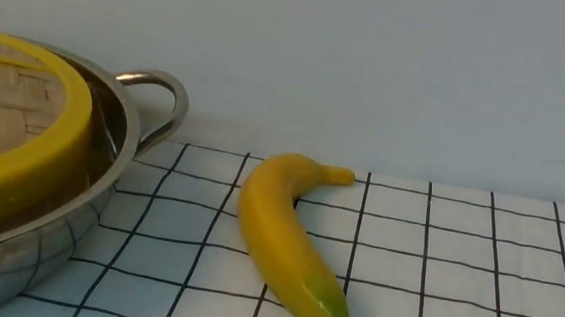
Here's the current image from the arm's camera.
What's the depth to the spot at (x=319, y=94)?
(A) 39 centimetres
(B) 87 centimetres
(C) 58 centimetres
C
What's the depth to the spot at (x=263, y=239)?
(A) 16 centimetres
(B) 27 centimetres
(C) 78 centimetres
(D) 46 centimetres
D
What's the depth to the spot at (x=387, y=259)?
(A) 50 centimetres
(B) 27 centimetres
A
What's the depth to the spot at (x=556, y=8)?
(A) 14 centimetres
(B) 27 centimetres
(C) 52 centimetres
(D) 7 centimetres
C
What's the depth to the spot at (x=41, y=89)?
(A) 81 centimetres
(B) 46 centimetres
B
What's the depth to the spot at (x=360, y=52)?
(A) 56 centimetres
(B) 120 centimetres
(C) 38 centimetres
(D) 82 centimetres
A
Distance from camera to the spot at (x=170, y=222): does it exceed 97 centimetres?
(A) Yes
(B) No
B
